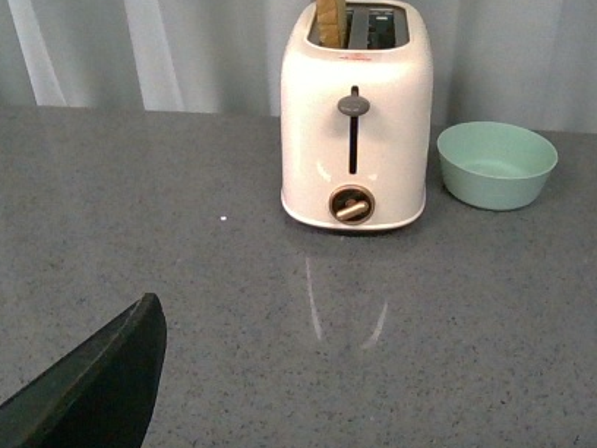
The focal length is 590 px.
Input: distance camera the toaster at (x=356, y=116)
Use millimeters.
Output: 450
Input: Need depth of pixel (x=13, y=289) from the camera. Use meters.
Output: 0.495
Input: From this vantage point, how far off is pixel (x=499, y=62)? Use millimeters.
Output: 682
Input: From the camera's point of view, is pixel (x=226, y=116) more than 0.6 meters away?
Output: yes
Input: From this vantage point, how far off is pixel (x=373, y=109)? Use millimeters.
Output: 451
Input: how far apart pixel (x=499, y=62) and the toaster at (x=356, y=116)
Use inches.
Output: 12.8
